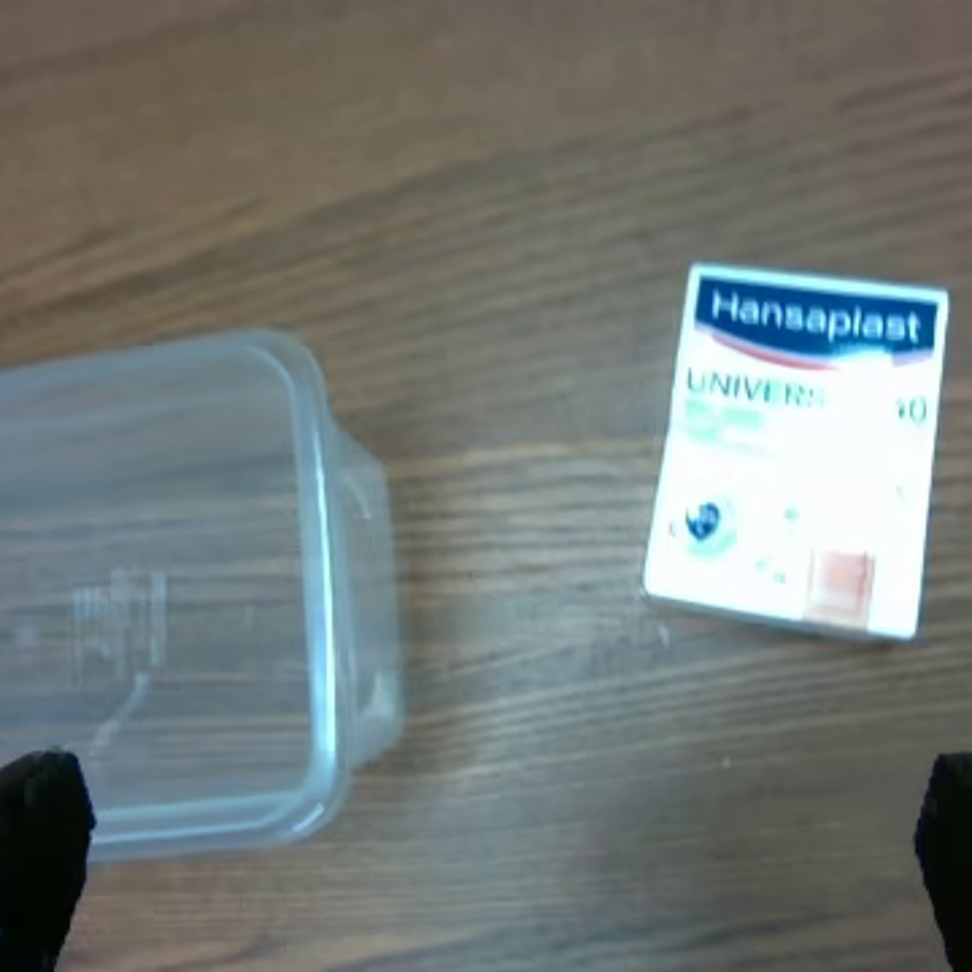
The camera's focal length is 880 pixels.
How big is the white Hansaplast box at pixel [808, 365] along its longest side, in cm? Answer: 11 centimeters
Any idea how wide the white Hansaplast box at pixel [808, 365] is, in cm? Answer: 8 centimeters
Please tell me the depth of the white Hansaplast box at pixel [808, 365] as seen from the camera. Measure in cm. Answer: 27 centimeters
